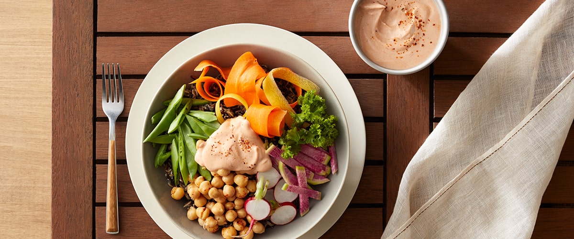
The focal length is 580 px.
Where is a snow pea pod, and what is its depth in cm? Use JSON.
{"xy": [167, 115], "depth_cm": 65.1}
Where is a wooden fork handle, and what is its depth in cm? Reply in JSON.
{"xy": [111, 193], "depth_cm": 68.4}
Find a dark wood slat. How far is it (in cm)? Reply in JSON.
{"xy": [129, 194], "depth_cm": 69.3}
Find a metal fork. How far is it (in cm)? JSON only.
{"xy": [112, 114], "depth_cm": 68.5}
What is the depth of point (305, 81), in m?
0.642
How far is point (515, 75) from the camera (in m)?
0.686
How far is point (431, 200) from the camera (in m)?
0.685
